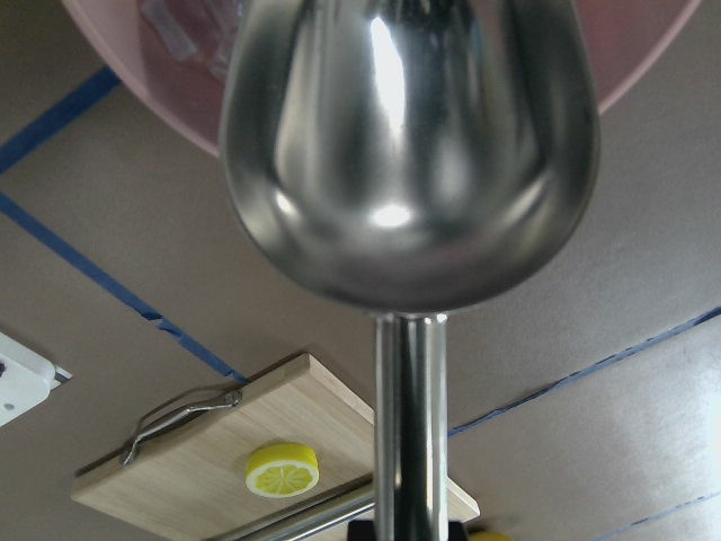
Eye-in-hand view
> Estimate how far from the lens the spot at pixel [542, 234] is. Answer in a sentence.
From where the picture was taken, the spot at pixel [542, 234] is about 4.0 in away.
> Next: the spot at pixel [489, 505] or the spot at pixel [364, 431], which is closer to the camera? Answer in a sentence.
For the spot at pixel [489, 505] versus the spot at pixel [364, 431], closer to the camera is the spot at pixel [364, 431].
> Roughly how far is the spot at pixel [489, 505] from the spot at pixel [302, 223] in the actual scene? Answer in a sentence.
The distance separating the spot at pixel [489, 505] and the spot at pixel [302, 223] is roughly 23.2 in.
> What's the range from the camera to the spot at pixel [558, 266]? Answer in a sentence.
From the lens, the spot at pixel [558, 266] is about 14.5 in away.
> Has the spot at pixel [439, 68] got more than 6 in of space between it and the camera? Write 1 for yes and 0 for no.
0
> how far away is the spot at pixel [412, 286] from the camera in this shot
Tell me briefly.
The depth of the spot at pixel [412, 286] is 3.9 in.
